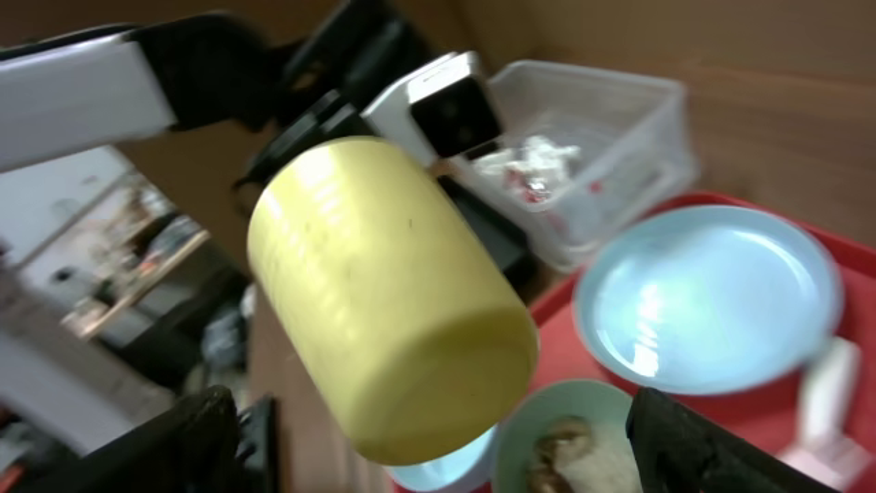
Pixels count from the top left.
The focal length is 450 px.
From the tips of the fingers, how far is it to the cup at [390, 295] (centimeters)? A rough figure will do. 3 cm
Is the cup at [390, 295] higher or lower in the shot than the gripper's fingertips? higher
